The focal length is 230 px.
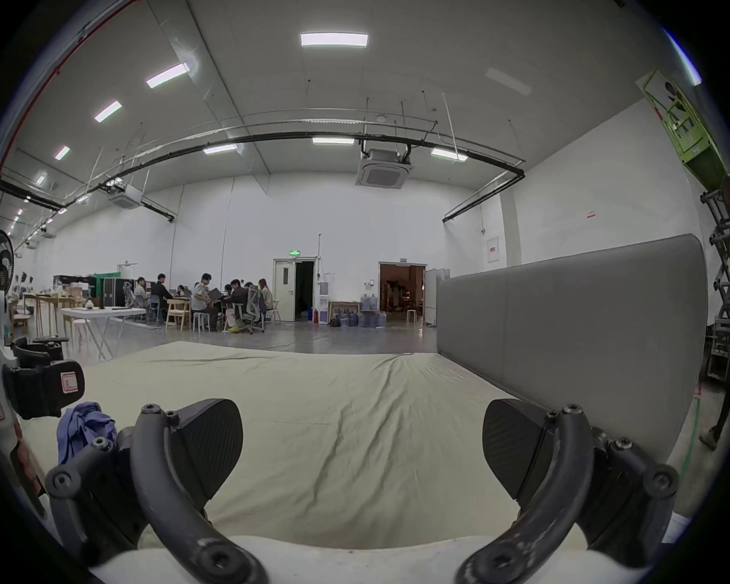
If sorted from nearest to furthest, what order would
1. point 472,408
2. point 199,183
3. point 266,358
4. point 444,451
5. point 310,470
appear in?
point 310,470
point 444,451
point 472,408
point 266,358
point 199,183

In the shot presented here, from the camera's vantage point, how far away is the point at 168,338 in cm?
309.1

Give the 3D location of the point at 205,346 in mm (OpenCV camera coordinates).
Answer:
(-1123, 380, 1296)

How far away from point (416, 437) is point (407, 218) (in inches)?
310.98

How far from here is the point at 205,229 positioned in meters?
6.65

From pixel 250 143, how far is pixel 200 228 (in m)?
3.73

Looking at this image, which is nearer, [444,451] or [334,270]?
[444,451]

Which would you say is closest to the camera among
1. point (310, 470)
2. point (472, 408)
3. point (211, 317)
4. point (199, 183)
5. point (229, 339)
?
point (310, 470)

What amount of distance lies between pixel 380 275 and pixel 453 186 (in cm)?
474.9

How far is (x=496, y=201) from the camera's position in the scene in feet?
23.10

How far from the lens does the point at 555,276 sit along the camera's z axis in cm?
54.2

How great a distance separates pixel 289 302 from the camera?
283.04 inches

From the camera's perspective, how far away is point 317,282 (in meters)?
7.17

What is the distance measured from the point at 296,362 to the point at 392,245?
22.470 ft

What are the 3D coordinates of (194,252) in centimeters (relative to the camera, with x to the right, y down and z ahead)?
(-617.7, -144.1, 654.6)

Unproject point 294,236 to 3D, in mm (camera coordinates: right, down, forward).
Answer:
(-2358, -1855, 7155)

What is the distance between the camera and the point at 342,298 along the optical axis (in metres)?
7.32

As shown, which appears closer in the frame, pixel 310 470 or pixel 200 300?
pixel 310 470

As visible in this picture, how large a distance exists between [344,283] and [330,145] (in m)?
4.41

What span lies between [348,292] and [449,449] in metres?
6.95

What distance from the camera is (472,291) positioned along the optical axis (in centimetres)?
105.9

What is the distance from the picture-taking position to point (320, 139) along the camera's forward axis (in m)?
5.25
